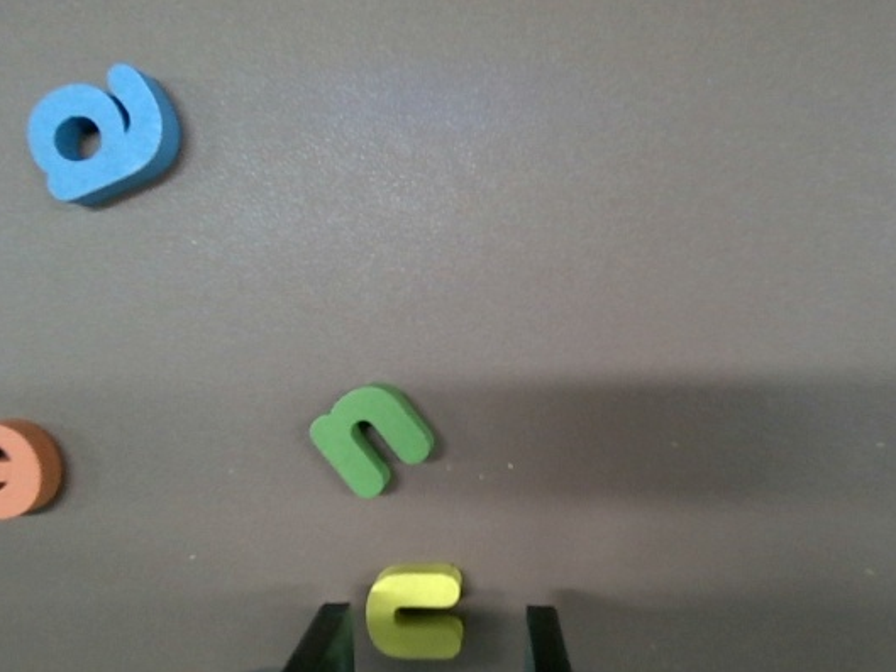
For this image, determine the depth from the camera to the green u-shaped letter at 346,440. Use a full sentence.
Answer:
The z-distance from the camera to the green u-shaped letter at 346,440 is 16.1 centimetres.
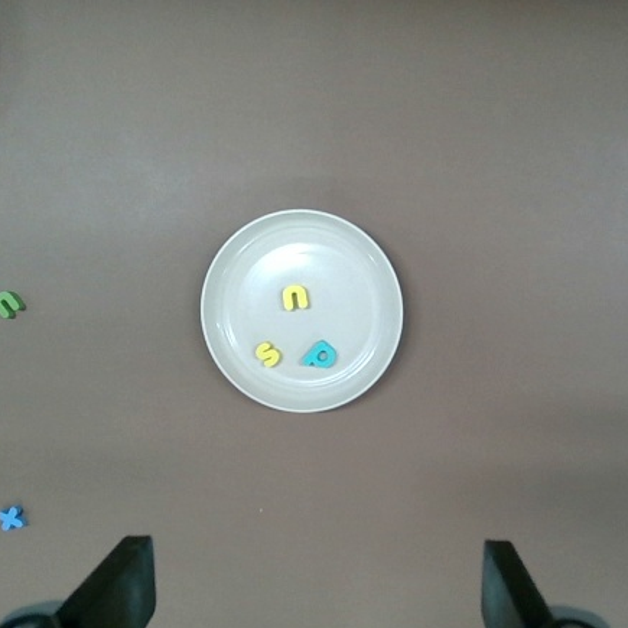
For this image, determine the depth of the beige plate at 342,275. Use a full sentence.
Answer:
The z-distance from the camera to the beige plate at 342,275 is 55.7 centimetres.
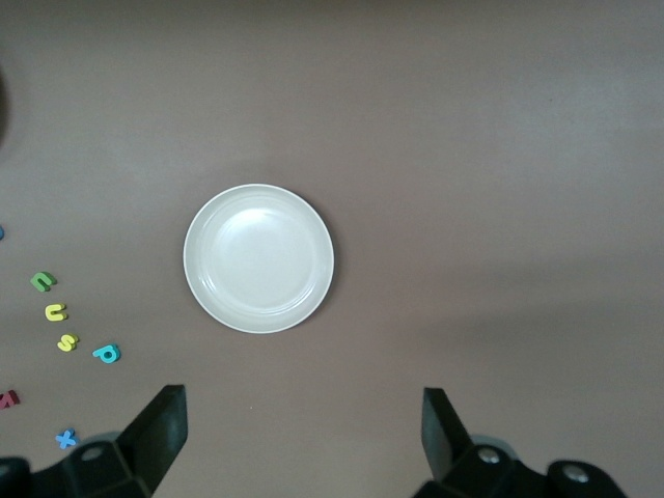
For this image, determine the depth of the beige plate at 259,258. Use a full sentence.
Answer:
The z-distance from the camera to the beige plate at 259,258 is 54.6 centimetres.
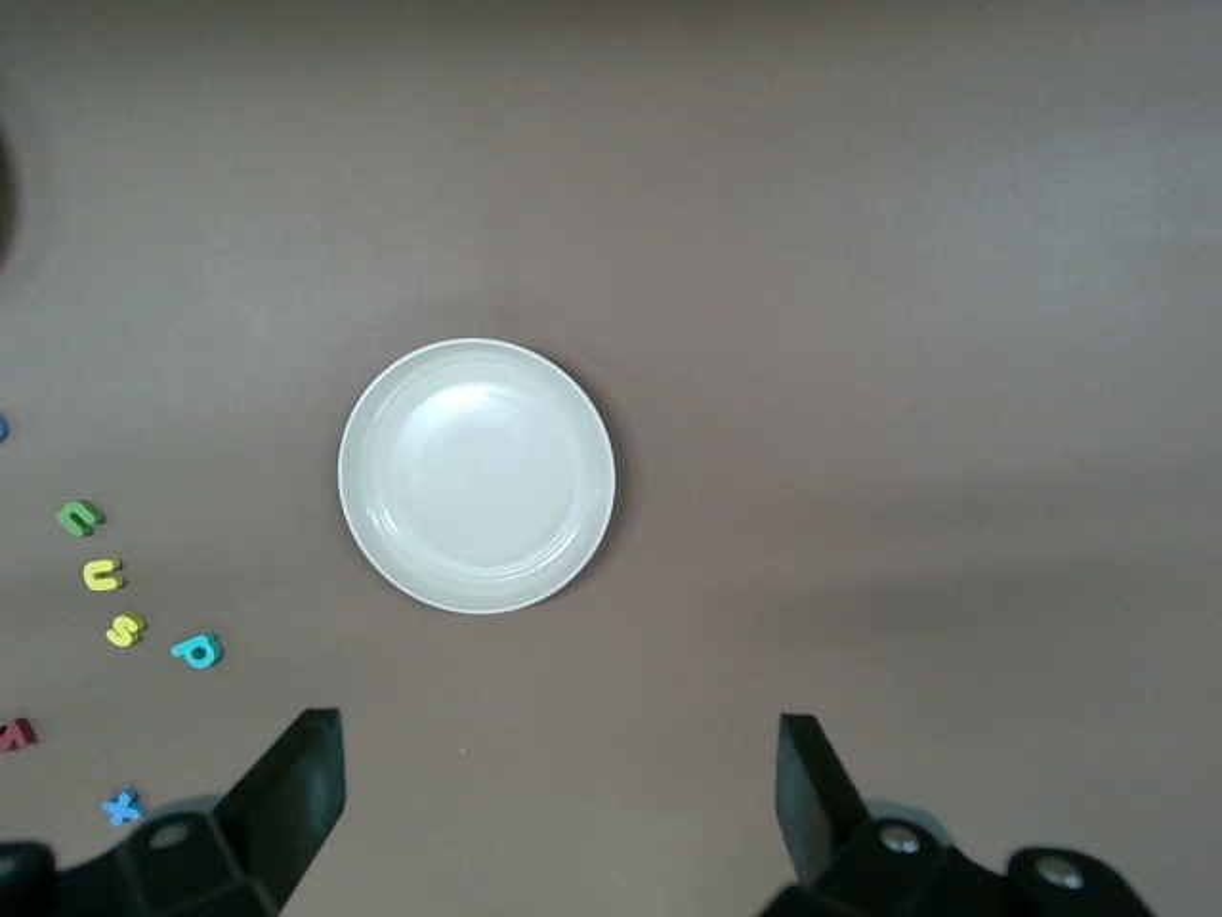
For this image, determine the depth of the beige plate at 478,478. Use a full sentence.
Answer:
The z-distance from the camera to the beige plate at 478,478 is 54.6 centimetres.
